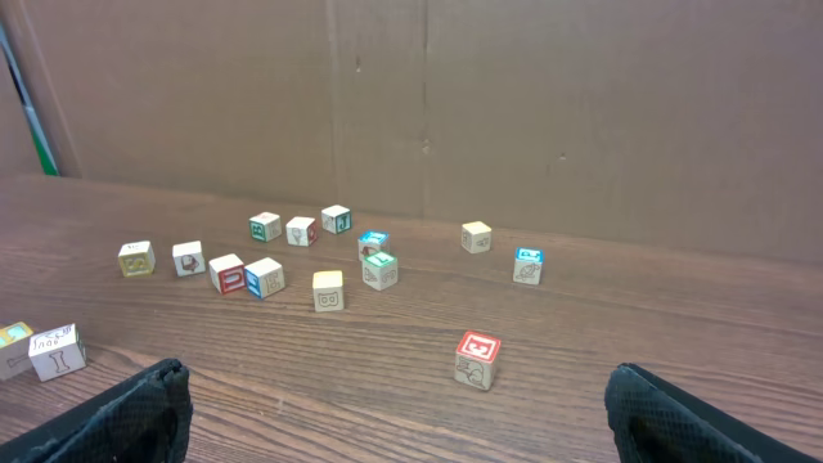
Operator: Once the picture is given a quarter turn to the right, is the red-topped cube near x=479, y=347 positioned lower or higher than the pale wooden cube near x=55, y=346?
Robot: lower
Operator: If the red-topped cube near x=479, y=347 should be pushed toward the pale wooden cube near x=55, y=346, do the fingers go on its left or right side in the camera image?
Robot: right
